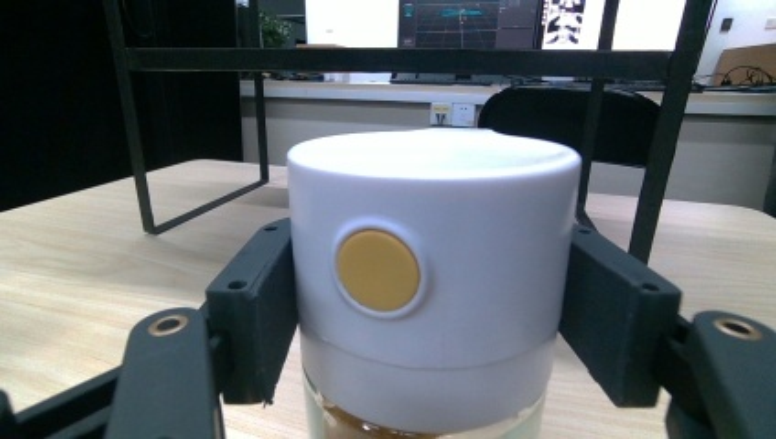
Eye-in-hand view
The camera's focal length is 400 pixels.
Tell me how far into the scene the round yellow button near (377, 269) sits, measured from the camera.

7.0 centimeters

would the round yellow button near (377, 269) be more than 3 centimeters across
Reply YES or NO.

NO

